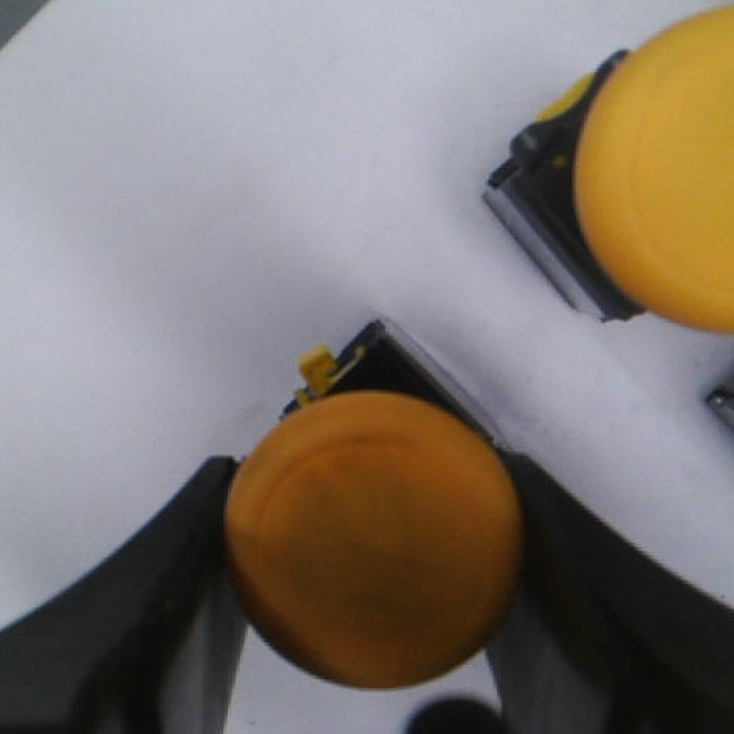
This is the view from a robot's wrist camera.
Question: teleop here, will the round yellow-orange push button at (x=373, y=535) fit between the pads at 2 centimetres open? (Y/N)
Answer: N.

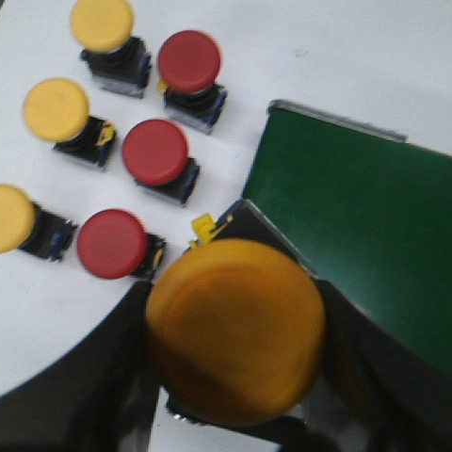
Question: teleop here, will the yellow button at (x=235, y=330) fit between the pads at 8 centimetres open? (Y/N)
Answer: Y.

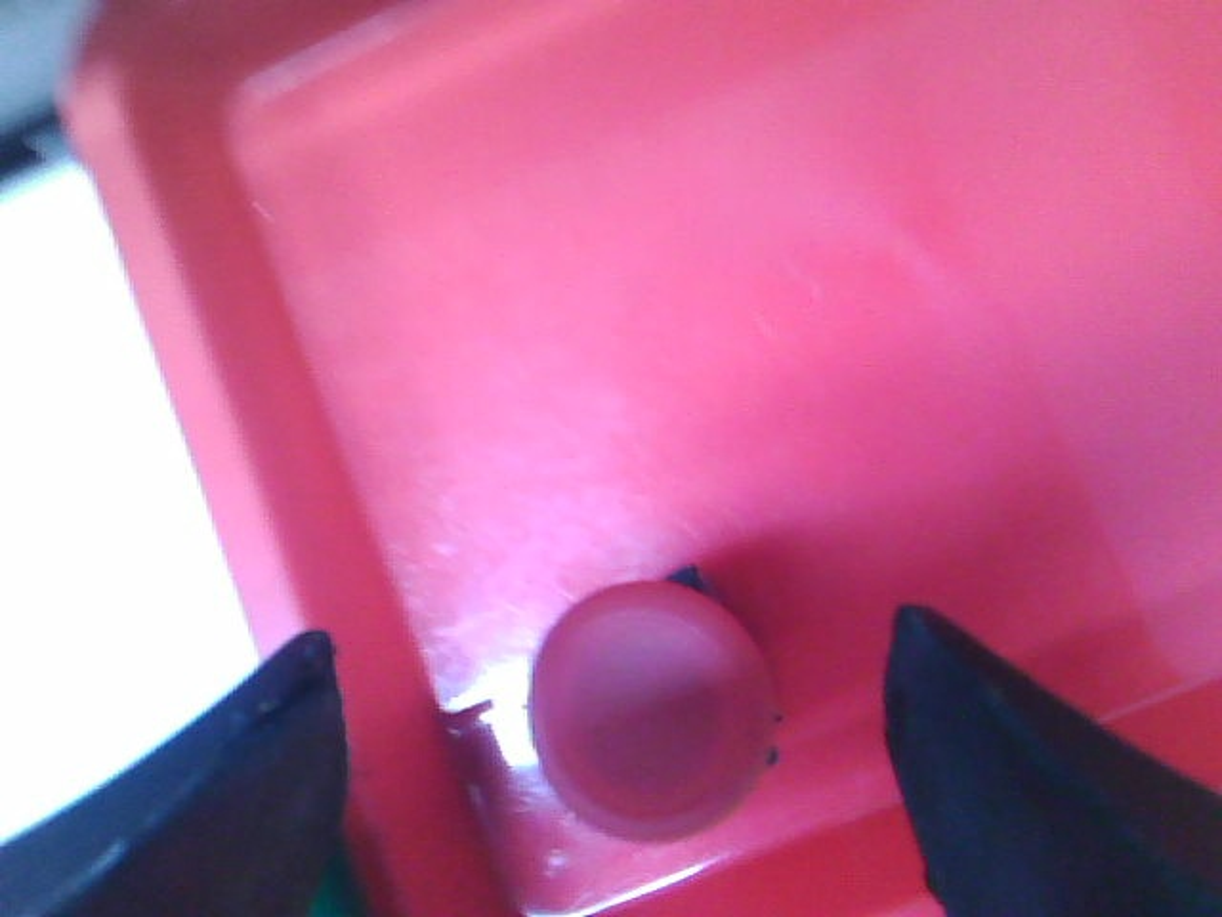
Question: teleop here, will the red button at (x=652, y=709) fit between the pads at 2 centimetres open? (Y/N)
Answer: N.

